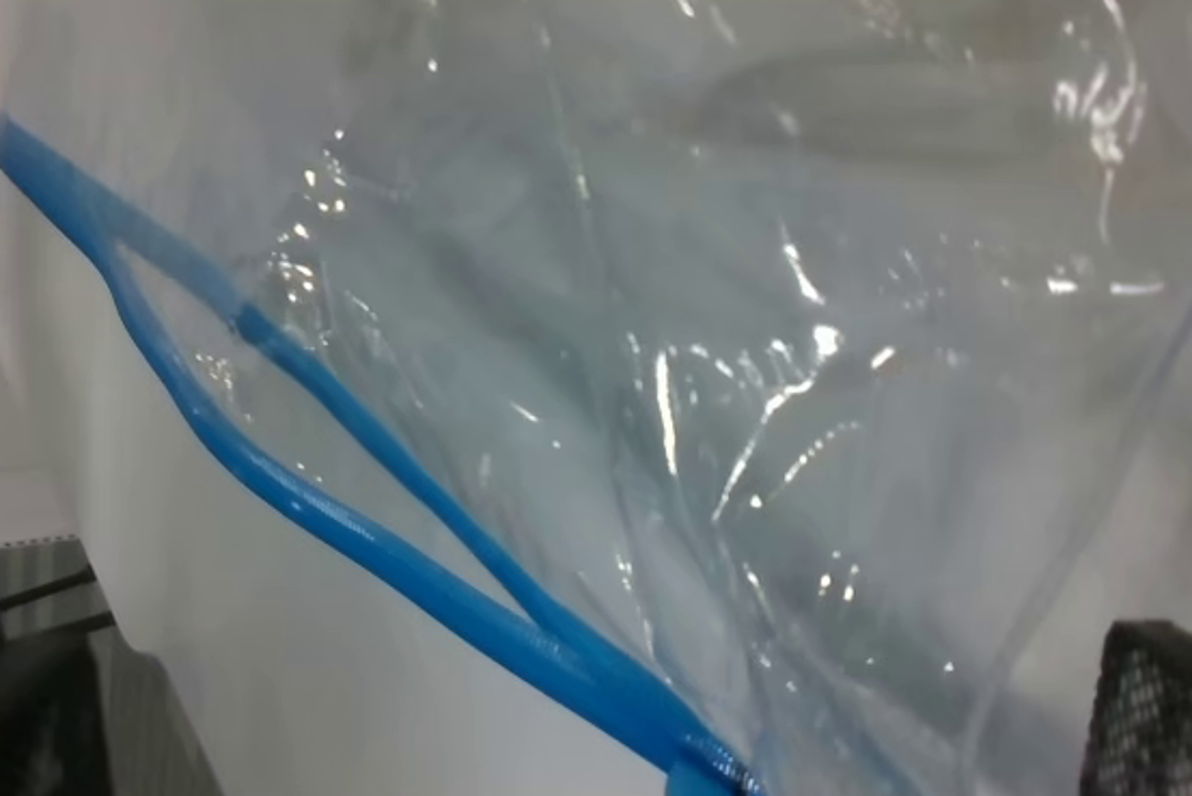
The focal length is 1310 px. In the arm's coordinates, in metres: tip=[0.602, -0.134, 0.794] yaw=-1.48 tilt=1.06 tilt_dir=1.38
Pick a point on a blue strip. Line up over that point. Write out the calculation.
Blue strip: at (565, 659)
Going straight down, the gripper lands at: (1045, 598)
Offset right in the image ~ -0.061 m
Offset up in the image ~ -0.022 m
Image right, in the arm's axes = (cos(yaw), sin(yaw)) = (cos(-1.48), sin(-1.48)) = (0.091, -0.996)
Image up, in the arm's axes = (-sin(yaw), cos(yaw)) = (0.996, 0.091)
Move = offset right * image right + offset up * image up = -0.061 * (0.091, -0.996) + (-0.022) * (0.996, 0.091) = (-0.027, 0.059) m
Target = tip + move = (0.602, -0.134) + (-0.027, 0.059) = (0.575, -0.075) m
Length of the move = sqrt((-0.027)**2 + 0.059**2) = 0.065 m
Already lined up (within 0.02 m)? 0.065 >= 0.02, so no
